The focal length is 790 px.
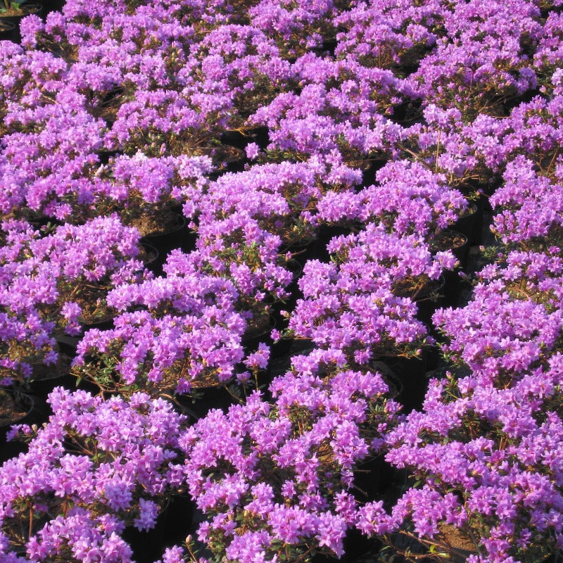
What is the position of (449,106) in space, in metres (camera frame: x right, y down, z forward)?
(1.62, -1.69, 7.61)

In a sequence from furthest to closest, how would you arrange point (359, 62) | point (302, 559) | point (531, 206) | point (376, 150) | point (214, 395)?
point (359, 62) → point (376, 150) → point (531, 206) → point (214, 395) → point (302, 559)

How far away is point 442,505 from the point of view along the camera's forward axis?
11.1 ft

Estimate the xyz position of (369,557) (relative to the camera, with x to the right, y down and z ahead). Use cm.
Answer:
(43, 134, 384)

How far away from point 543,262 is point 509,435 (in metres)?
1.70

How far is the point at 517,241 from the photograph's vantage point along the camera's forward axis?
212 inches

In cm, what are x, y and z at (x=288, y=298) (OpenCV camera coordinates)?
(5, 12, 530)

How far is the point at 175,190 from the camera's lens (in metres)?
5.74

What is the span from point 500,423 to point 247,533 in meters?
1.31

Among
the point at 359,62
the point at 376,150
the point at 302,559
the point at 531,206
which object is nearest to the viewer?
the point at 302,559

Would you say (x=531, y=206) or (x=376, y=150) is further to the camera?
(x=376, y=150)

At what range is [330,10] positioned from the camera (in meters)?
9.37

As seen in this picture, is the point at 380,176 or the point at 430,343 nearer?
the point at 430,343

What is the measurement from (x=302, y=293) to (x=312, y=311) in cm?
68

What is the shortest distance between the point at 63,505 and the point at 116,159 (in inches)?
125

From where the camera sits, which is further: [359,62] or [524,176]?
[359,62]

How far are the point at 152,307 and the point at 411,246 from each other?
1.73 m

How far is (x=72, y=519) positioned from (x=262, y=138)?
194 inches

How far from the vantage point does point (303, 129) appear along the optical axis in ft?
21.2

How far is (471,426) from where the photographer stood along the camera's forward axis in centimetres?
379

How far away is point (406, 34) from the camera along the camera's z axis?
29.4ft

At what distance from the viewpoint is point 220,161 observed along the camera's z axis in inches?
281

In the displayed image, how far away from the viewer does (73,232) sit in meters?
5.07
